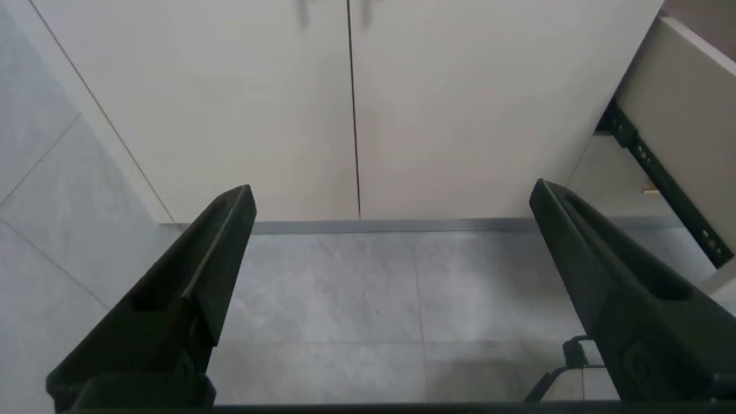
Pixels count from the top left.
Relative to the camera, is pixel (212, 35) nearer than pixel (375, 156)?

Yes.

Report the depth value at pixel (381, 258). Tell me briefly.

Roughly 933mm.

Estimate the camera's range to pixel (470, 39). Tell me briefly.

Around 534mm.

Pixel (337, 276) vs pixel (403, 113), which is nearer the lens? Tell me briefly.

Pixel (403, 113) is closest.

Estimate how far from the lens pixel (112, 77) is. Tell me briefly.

573mm, roughly.

